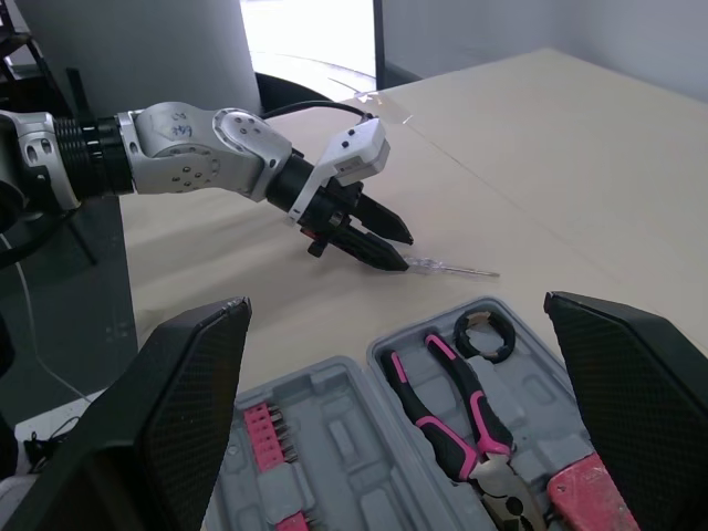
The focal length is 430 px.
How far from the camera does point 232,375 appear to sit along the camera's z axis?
0.296ft

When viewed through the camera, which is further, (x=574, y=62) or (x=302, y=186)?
(x=574, y=62)

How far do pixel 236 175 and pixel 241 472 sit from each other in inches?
8.57

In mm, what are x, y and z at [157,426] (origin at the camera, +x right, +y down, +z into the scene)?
(-26, 21, 56)

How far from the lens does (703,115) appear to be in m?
0.622

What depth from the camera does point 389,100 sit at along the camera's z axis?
0.734m

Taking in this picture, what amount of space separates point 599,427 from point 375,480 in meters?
0.208

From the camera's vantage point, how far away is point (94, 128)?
298 mm

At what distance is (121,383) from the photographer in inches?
2.46

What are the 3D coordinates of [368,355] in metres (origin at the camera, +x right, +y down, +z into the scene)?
(0.011, 0.064, 0.320)

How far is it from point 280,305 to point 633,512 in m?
0.336

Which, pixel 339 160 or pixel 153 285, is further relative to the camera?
pixel 153 285

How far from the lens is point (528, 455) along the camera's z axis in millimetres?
263

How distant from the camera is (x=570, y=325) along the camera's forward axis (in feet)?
0.303

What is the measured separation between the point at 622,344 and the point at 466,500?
0.209 meters

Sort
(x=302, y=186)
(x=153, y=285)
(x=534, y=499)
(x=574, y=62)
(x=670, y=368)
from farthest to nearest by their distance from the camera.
(x=574, y=62), (x=153, y=285), (x=302, y=186), (x=534, y=499), (x=670, y=368)

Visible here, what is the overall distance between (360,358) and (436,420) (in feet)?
0.279

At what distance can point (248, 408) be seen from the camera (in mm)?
292

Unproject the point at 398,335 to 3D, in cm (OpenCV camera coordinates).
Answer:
(3.4, 5.1, 32.8)

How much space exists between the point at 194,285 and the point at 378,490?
0.261 meters

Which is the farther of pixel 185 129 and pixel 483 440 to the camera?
pixel 185 129

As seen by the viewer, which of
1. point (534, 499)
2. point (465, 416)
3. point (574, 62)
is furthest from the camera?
point (574, 62)

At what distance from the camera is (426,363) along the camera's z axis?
32.2cm
